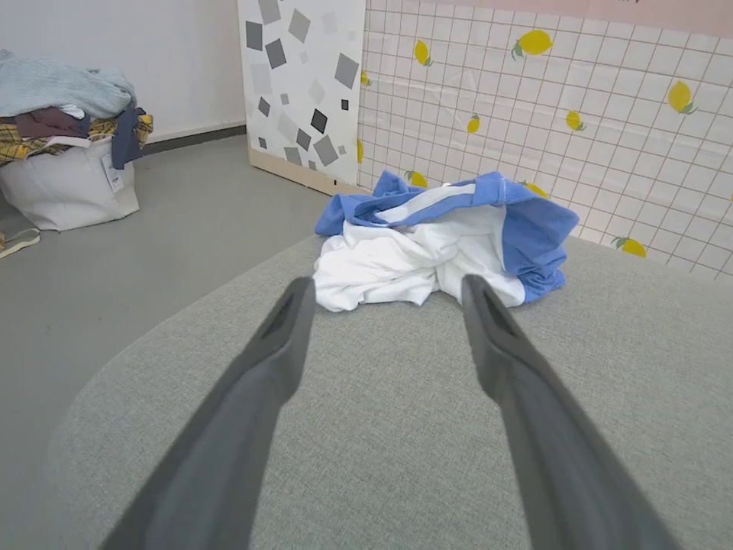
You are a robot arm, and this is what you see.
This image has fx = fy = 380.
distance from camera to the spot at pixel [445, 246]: 13 inches
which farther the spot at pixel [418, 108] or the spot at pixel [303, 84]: the spot at pixel [303, 84]
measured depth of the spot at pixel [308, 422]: 9 inches
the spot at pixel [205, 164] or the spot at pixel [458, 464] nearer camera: the spot at pixel [458, 464]
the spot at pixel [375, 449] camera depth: 9 inches
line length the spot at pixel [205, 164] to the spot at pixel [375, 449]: 66 inches
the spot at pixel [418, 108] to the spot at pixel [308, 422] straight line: 39 inches
